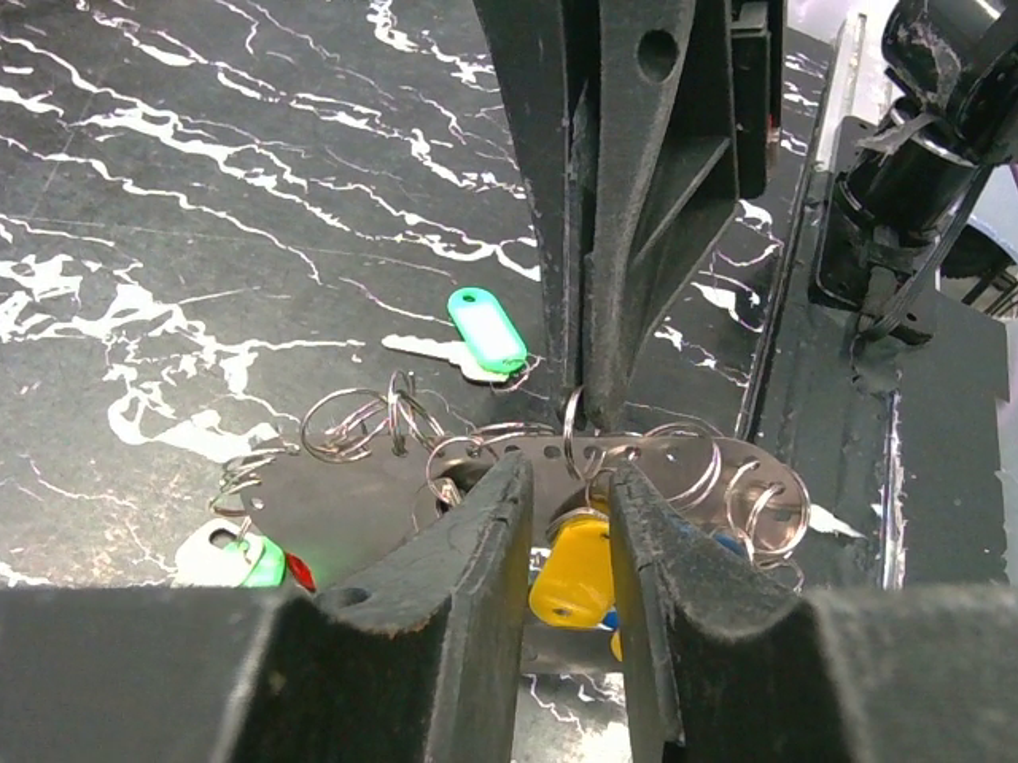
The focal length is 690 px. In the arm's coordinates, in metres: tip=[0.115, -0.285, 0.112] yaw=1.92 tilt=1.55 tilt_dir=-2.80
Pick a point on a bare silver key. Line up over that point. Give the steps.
Bare silver key: pixel (449, 350)
Going straight down, the gripper lands at: (550, 507)
Offset right in the picture ≈ -0.029 m
Offset up in the picture ≈ 0.111 m
Picture right, in the arm's axes = (cos(yaw), sin(yaw)) = (cos(1.92), sin(1.92)) = (-0.342, 0.940)
Picture up, in the arm's axes = (-sin(yaw), cos(yaw)) = (-0.940, -0.342)
Move = offset right × picture right + offset up × picture up = -0.029 × (-0.342, 0.940) + 0.111 × (-0.940, -0.342) = (-0.094, -0.065) m
New position = tip + move = (0.115, -0.285) + (-0.094, -0.065) = (0.021, -0.350) m
Distance to move = √((-0.094)² + (-0.065)²) = 0.114 m
Lined up to begin with (within 0.02 m)? 0.114 ≥ 0.02, so no
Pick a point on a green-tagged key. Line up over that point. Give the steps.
Green-tagged key: pixel (490, 334)
Going straight down, the gripper lands at: (550, 507)
Offset right in the picture ≈ -0.013 m
Offset up in the picture ≈ 0.121 m
Picture right, in the arm's axes = (cos(yaw), sin(yaw)) = (cos(1.92), sin(1.92)) = (-0.342, 0.940)
Picture up, in the arm's axes = (-sin(yaw), cos(yaw)) = (-0.940, -0.342)
Move = offset right × picture right + offset up × picture up = -0.013 × (-0.342, 0.940) + 0.121 × (-0.940, -0.342) = (-0.109, -0.054) m
New position = tip + move = (0.115, -0.285) + (-0.109, -0.054) = (0.006, -0.339) m
Distance to move = √((-0.109)² + (-0.054)²) = 0.122 m
Lined up to begin with (within 0.02 m)? 0.122 ≥ 0.02, so no
